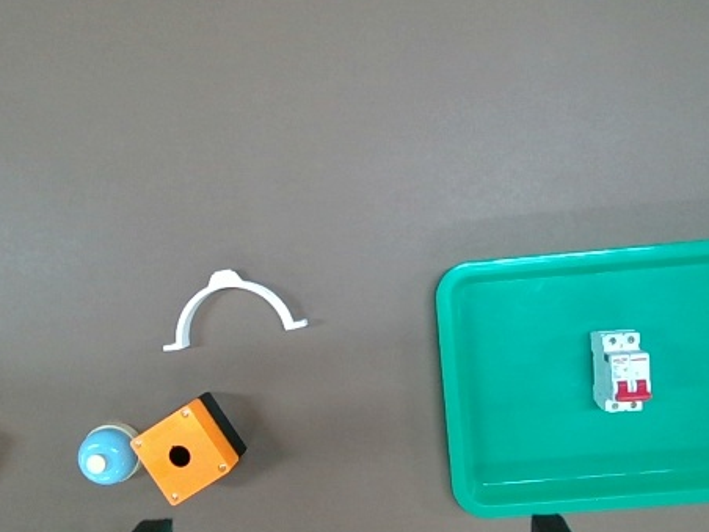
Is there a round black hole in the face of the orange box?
Yes, the orange box has a round black hole in its face.

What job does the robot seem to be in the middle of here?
It seems to be sorting or picking up small parts, perhaps to place them in the tray.

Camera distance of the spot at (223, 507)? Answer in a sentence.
The scene depth at the spot at (223, 507) is 25.8 inches.

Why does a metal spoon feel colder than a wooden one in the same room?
Metal conducts heat away from your hand faster than wood does, so it feels colder even at the same temperature.

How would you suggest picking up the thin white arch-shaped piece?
Grip it gently across the narrow band near the middle of the arch, so it doesn't bend or slip.

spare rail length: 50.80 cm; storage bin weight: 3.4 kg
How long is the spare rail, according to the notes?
The spare rail is 50.80 cm long.

